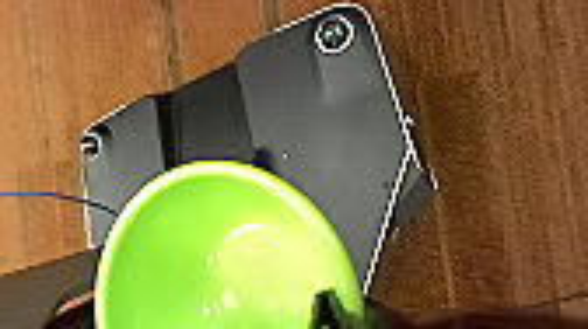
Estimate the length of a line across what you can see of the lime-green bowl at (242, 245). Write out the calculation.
Real size: about 10.9 cm
Opposite edges: (106, 245), (341, 245)
Size in the image = 341 - 106 = 235 px
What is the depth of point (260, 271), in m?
0.165
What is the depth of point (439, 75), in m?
0.664
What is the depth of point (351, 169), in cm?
44.1
